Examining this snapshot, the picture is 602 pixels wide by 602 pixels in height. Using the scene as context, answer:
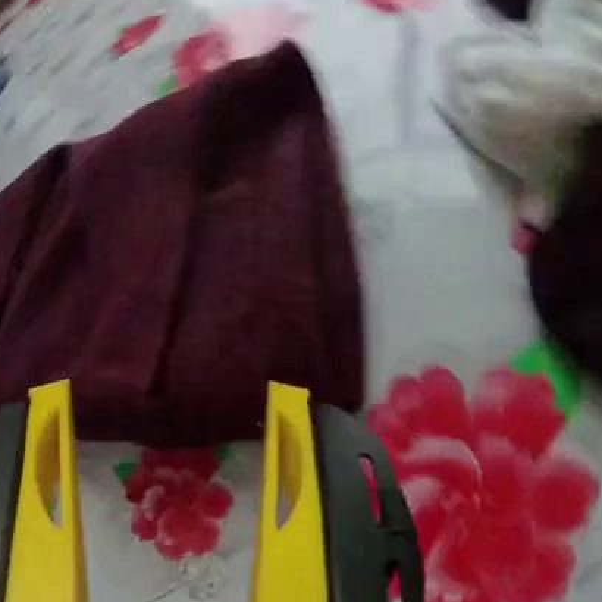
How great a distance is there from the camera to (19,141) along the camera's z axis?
556mm

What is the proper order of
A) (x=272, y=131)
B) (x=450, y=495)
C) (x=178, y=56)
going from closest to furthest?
(x=450, y=495) < (x=272, y=131) < (x=178, y=56)

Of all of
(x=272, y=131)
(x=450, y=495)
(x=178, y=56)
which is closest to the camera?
(x=450, y=495)

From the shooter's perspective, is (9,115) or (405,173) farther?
(9,115)

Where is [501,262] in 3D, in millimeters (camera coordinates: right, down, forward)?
(127, -28, 259)

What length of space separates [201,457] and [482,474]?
17.9cm

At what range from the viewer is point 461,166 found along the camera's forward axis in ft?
0.959

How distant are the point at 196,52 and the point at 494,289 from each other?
1.354 feet

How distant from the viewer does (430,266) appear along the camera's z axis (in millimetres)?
271

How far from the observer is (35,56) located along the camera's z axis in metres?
0.694

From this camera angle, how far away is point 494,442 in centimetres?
22.0

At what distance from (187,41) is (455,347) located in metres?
0.465

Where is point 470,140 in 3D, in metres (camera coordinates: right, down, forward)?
(0.126, -0.114, 0.289)

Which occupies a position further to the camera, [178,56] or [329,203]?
[178,56]

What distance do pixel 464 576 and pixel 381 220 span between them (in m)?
0.222

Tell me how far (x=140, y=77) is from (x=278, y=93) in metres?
0.275

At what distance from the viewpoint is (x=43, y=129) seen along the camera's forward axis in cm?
53.4

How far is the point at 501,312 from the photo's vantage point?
247 mm

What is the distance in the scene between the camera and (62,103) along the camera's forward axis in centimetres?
53.9

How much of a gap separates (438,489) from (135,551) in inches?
8.36

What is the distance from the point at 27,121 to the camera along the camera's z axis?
1.891ft

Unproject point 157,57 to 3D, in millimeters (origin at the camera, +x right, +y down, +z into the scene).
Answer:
(-154, -322, 479)

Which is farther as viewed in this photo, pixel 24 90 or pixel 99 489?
pixel 24 90
